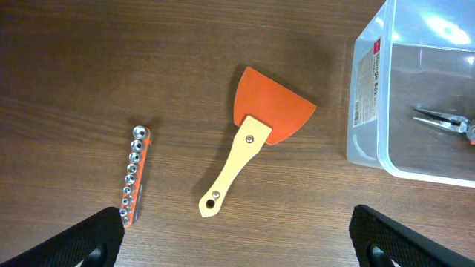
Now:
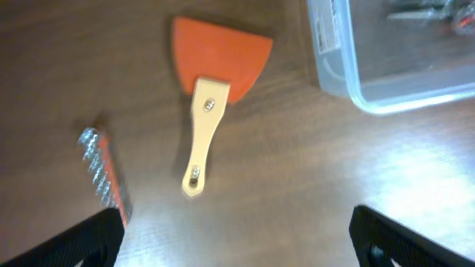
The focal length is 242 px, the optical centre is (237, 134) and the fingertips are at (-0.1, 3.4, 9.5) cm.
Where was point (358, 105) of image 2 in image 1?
[385, 168]
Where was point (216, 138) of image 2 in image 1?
[244, 171]
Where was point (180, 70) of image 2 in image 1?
[235, 105]
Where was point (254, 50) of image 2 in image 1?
[299, 109]
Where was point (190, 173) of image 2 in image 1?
[210, 195]
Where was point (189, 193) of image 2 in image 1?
[202, 213]
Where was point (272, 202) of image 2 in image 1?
[274, 250]
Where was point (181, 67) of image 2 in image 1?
[236, 103]
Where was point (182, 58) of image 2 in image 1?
[241, 97]
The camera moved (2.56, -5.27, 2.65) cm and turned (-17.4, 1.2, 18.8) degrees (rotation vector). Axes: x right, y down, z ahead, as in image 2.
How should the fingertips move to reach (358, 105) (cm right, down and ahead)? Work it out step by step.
Same point in image 1: (385, 168)
Lens distortion: small
With the camera's turn undone = (385, 168) rotated by (17.4, -1.2, -18.8) degrees = (374, 45)
Disparity in y = 45 - 105 = -60 px
Pixels from centre = 45 - 134 = -89 px
Depth = (focal length * move down - pixels from centre * move ahead) / disparity = (242 * (-5.27) - (-89) * 2.65) / (-60) = (-1275.34 - (-235.85)) / (-60) = -1039.49 / (-60) = 17.3 cm
Right of the camera = (x - centre x) * depth / focal length = (358 - 237) * 17.3 / 242 = 8.7 cm
Down from the camera = (y - centre y) * depth / focal length = (105 - 134) * 17.3 / 242 = -2.1 cm
From the fingertips = (right, down, depth) - fingertips = (8.7, -2.1, 17.3) - (-0.1, 3.4, 9.5) = (8.8, -5.5, 7.8) cm
Would the fingertips close on that exact spot? no
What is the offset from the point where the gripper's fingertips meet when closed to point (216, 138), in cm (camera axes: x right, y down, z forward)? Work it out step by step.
Same point in image 1: (244, 171)
Lens distortion: small
With the camera's turn undone = (244, 171) rotated by (17.4, -1.2, -18.8) degrees = (238, 95)
Disparity in y = 95 - 138 = -43 px
Pixels from centre = 95 - 134 = -39 px
Depth = (focal length * move down - pixels from centre * move ahead) / disparity = (242 * (-5.27) - (-39) * 2.65) / (-43) = (-1275.34 - (-103.35)) / (-43) = -1171.99 / (-43) = 27.3 cm
Right of the camera = (x - centre x) * depth / focal length = (216 - 237) * 27.3 / 242 = -2.4 cm
Down from the camera = (y - centre y) * depth / focal length = (138 - 134) * 27.3 / 242 = 0.5 cm
From the fingertips = (right, down, depth) - fingertips = (-2.4, 0.5, 27.3) - (-0.1, 3.4, 9.5) = (-2.3, -2.9, 17.8) cm
Would the fingertips close on that exact spot? no
